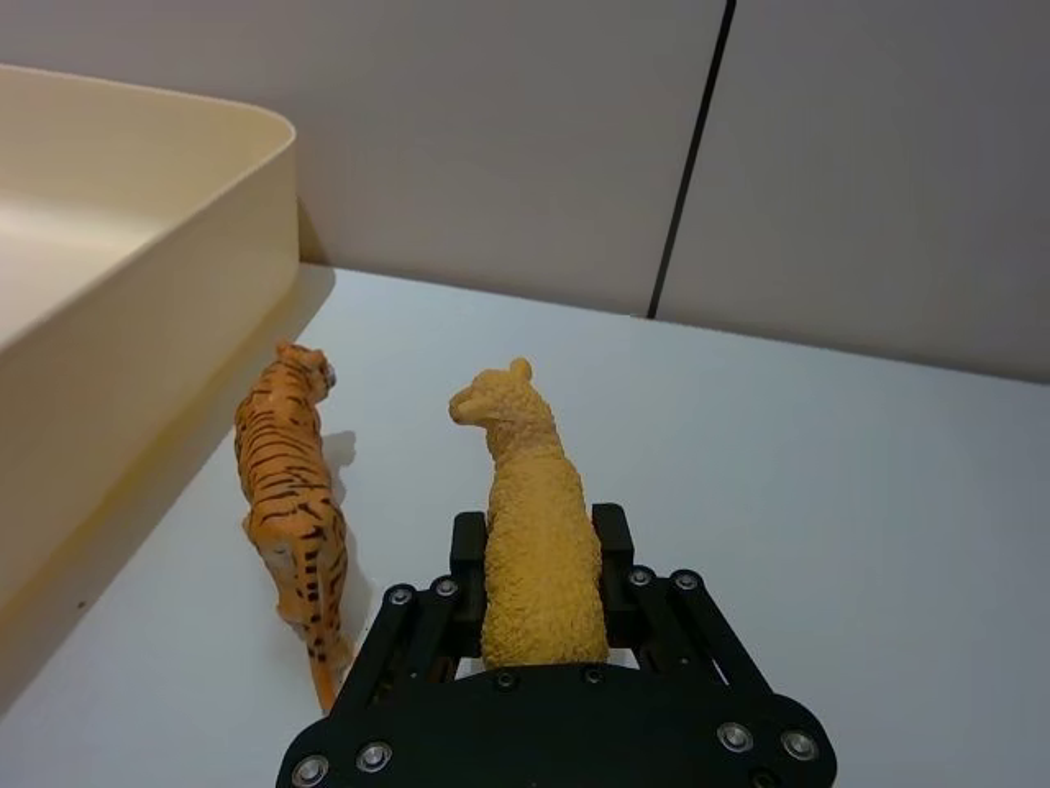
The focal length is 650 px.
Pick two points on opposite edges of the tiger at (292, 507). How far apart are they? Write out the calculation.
True span: about 9.5 cm
Endpoints: (279, 344), (303, 640)
Span in the image = sqrt((303 - 279)^2 + (640 - 344)^2) = 297 px
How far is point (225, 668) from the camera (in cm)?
18.2
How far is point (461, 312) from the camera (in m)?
0.35
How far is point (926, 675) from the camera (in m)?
0.21
